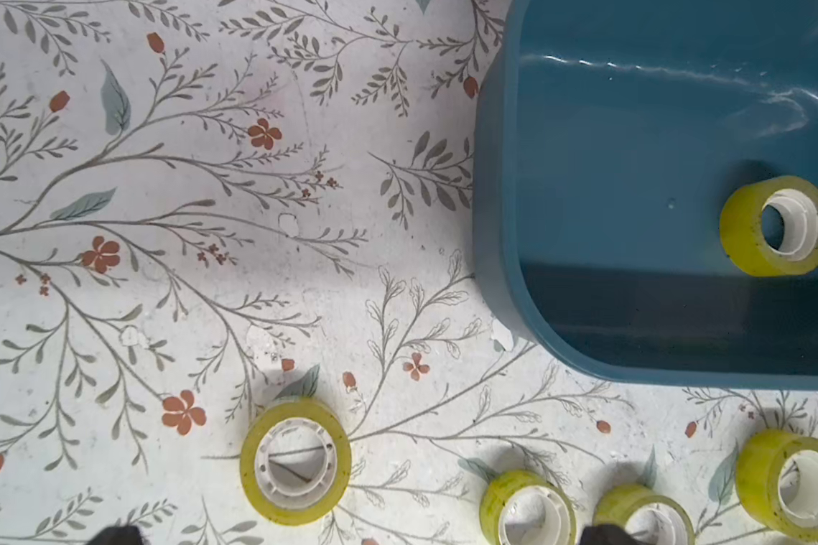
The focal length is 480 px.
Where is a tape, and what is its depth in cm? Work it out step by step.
Position in the image: (788, 194)
Edges: (773, 178), (778, 275)
Size in pixels = √((778 − 773)² + (275 − 178)²) = 97 px
Real size ≈ 4.7 cm
Distance = focal length × real size ÷ size in pixels = 480 × 4.7 ÷ 97 = 23.3 cm
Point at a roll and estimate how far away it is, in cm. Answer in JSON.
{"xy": [792, 474], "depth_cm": 25.5}
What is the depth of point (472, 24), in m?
0.254
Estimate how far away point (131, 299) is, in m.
0.220
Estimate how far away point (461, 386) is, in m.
0.238
